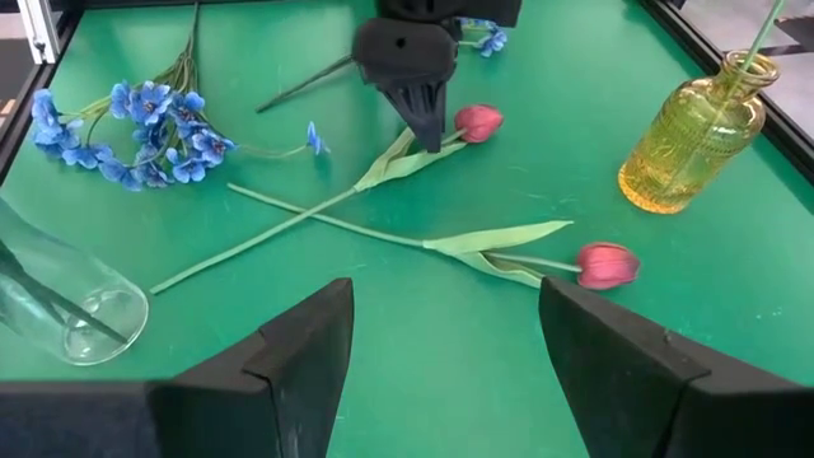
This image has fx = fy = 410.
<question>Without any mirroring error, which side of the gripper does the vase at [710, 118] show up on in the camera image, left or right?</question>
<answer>Right</answer>
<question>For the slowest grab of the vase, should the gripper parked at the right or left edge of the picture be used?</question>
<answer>Left</answer>
